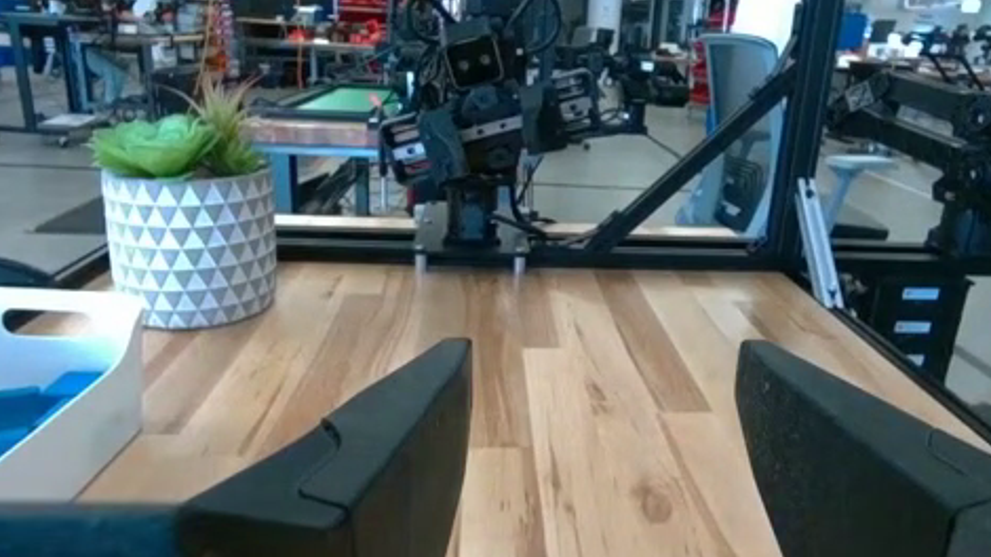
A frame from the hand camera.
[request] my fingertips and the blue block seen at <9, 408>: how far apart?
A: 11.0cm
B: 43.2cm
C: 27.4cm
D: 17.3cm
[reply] B
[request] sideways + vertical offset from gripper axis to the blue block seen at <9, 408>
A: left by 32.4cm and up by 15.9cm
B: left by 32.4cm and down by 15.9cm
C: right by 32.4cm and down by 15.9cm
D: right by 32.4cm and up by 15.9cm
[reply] B
